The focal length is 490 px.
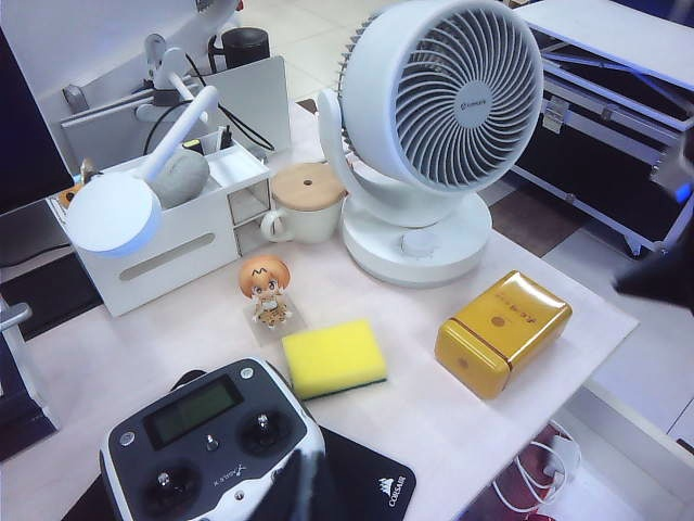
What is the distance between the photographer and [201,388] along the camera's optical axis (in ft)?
1.592

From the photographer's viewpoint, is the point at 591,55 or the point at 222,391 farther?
the point at 591,55

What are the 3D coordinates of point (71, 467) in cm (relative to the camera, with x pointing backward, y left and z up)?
(-47.5, 27.4, -19.7)

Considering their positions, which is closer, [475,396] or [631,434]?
[475,396]

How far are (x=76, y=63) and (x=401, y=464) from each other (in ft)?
2.237

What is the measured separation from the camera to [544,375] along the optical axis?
559 millimetres

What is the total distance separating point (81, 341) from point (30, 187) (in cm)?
19.9

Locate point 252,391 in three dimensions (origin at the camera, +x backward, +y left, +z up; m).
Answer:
(-0.478, 0.101, -0.125)

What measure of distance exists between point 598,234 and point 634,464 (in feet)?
4.679

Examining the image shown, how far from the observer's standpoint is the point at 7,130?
43.0 cm

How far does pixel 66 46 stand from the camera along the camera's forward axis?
26.59 inches

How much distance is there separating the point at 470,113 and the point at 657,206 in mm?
1426

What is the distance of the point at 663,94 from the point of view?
1.561 meters

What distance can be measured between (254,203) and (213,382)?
249 mm

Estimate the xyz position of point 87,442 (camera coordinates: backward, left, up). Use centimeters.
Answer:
(-49.3, 26.8, -18.0)

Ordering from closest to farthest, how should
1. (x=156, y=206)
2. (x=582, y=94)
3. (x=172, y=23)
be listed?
(x=156, y=206)
(x=172, y=23)
(x=582, y=94)

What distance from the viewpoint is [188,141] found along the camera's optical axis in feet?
2.219

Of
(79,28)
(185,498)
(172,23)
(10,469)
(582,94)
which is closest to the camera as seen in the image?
(185,498)

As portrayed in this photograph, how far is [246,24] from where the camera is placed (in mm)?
3157

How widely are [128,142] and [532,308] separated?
566 mm

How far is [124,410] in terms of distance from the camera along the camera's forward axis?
1.700 feet

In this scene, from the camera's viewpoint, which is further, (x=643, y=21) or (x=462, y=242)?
(x=643, y=21)

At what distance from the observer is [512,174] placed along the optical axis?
7.133 ft
